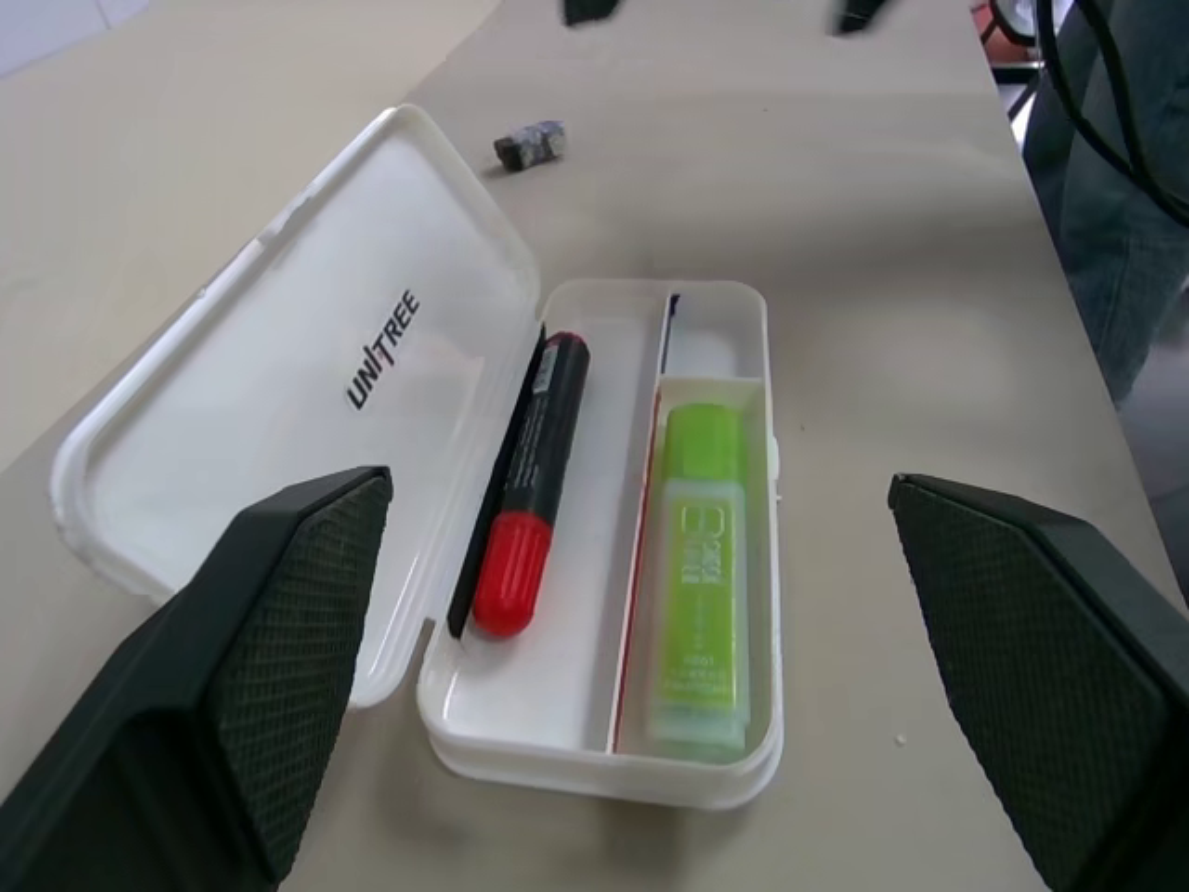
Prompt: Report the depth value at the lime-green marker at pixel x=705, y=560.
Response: 19.9 cm

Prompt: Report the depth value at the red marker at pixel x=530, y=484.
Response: 21.9 cm

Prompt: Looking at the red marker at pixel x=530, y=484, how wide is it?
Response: 1.7 cm

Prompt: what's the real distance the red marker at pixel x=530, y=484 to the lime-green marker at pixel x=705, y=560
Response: 5.6 cm

